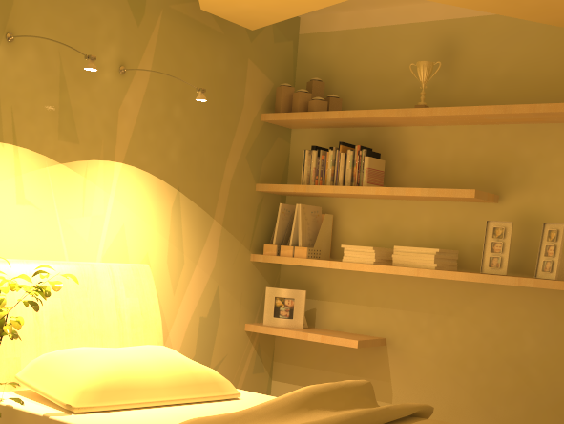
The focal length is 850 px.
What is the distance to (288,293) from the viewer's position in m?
4.75

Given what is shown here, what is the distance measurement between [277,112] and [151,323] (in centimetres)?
152

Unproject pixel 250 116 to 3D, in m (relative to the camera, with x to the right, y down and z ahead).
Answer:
(-0.18, -0.53, 4.77)

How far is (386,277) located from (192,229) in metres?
1.10

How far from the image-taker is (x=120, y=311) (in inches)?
151

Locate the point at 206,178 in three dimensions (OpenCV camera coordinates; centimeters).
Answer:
(-40, -18, 449)

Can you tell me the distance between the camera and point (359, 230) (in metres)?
4.76

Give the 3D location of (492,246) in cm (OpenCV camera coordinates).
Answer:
(103, 17, 412)

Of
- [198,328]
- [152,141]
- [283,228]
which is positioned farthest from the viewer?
[283,228]

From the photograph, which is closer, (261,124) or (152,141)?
(152,141)

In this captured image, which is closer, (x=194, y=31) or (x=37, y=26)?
(x=37, y=26)

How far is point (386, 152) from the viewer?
15.4 ft

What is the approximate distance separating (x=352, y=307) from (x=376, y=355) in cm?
31

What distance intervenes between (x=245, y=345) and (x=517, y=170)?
1785mm

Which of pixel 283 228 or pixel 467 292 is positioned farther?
pixel 283 228

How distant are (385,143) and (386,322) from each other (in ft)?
3.23

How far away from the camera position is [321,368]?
4.84m

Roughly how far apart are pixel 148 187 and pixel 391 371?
5.40 ft

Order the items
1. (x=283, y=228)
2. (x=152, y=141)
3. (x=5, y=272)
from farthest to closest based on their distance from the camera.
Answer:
(x=283, y=228) > (x=152, y=141) > (x=5, y=272)

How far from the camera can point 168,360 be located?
338cm

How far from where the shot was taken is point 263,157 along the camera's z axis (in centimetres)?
489

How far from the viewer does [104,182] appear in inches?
154

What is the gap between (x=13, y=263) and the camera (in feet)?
11.3
